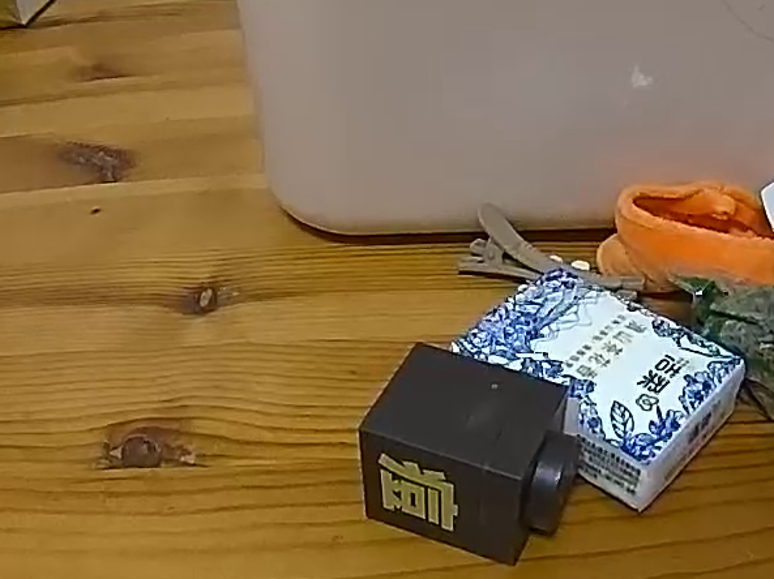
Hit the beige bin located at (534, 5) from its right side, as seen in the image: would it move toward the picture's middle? yes
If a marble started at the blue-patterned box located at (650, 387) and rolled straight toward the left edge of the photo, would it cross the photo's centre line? yes
